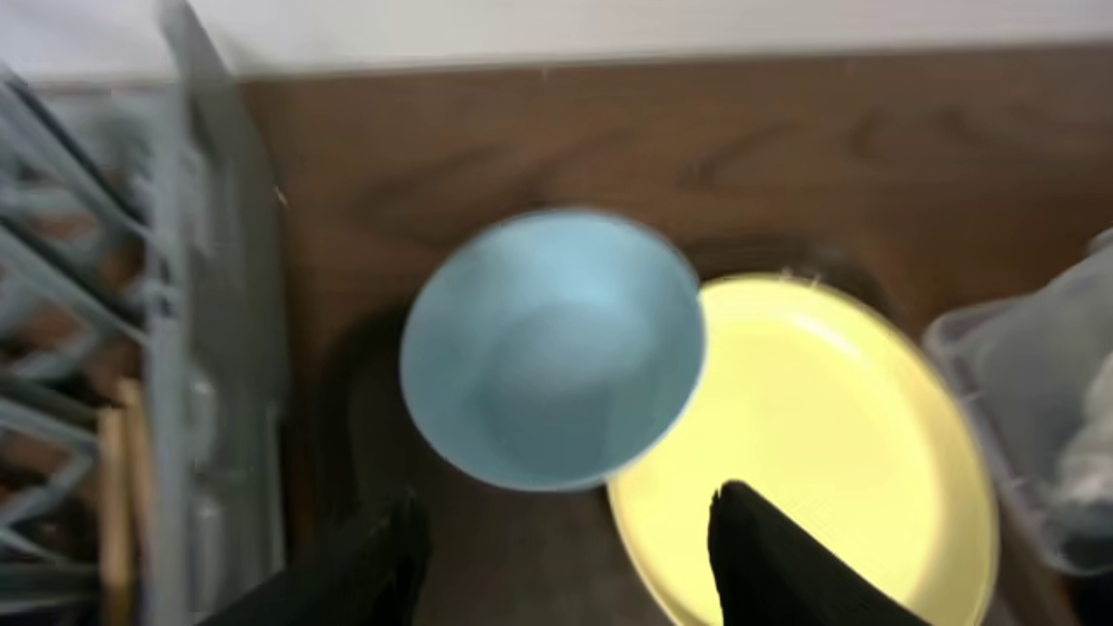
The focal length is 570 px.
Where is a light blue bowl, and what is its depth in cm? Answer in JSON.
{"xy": [553, 348], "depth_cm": 26.6}
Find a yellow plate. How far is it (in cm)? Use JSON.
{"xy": [835, 454], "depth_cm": 27.7}
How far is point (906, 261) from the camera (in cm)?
34.1
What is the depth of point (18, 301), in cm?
23.1
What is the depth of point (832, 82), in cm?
39.9
